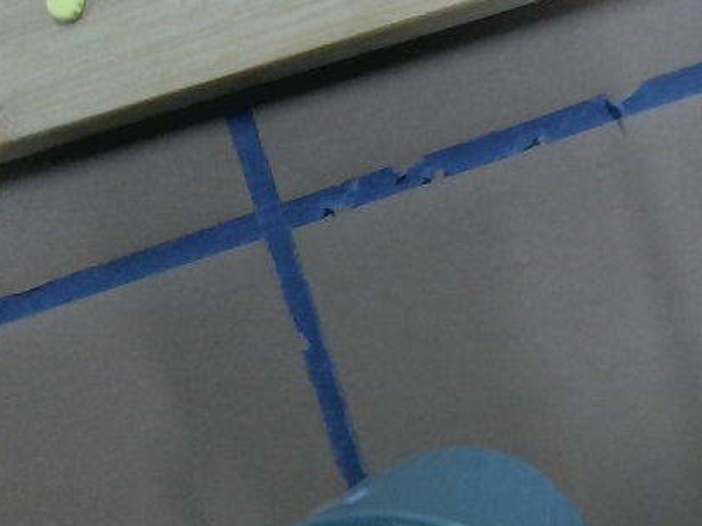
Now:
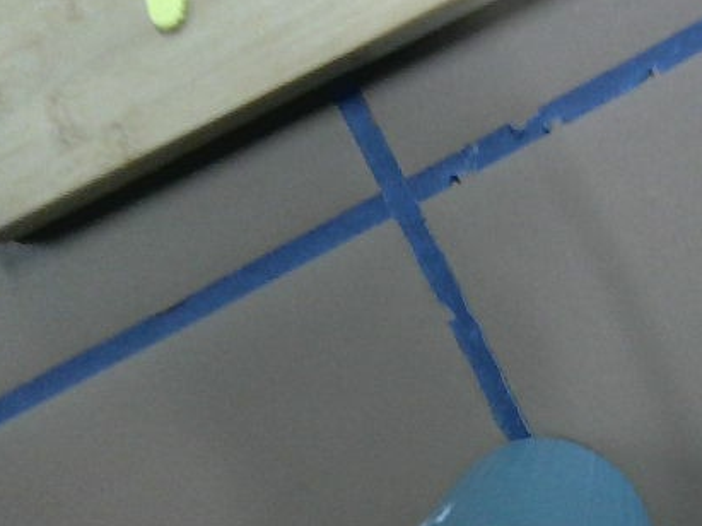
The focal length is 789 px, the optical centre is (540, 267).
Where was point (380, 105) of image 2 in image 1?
[268, 127]
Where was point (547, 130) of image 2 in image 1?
[428, 180]
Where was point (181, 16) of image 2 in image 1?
[79, 10]
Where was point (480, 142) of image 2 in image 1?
[361, 180]
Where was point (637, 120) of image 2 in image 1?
[516, 186]
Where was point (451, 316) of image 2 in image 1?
[306, 346]
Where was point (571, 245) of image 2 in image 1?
[433, 297]
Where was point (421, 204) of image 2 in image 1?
[293, 230]
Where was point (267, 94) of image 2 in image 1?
[153, 101]
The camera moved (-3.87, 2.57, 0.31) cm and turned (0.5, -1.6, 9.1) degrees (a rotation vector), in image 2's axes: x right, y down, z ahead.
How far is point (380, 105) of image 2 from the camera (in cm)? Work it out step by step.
Match in image 1: (268, 127)
Lens distortion: small
With the camera's turn undone = (268, 127) rotated by (-0.5, 1.6, -9.1) degrees = (275, 178)
Shift in x = 275 - 380 = -105 px
Pixels from centre = 275 - 540 = -265 px
Depth = (focal length * move right - pixels from centre * move ahead) / shift = (789 * (-3.87) - (-265) * 0.31) / (-105) = (-3053.43 - (-82.15)) / (-105) = -2971.28 / (-105) = 28.3 cm
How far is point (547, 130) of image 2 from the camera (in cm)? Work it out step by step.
Match in image 1: (428, 180)
Lens distortion: small
With the camera's turn undone = (428, 180) rotated by (-0.5, 1.6, -9.1) degrees = (439, 204)
Shift in x = 439 - 547 = -108 px
Pixels from centre = 439 - 540 = -101 px
Depth = (focal length * move right - pixels from centre * move ahead) / shift = (789 * (-3.87) - (-101) * 0.31) / (-108) = (-3053.43 - (-31.31)) / (-108) = -3022.12 / (-108) = 28.0 cm
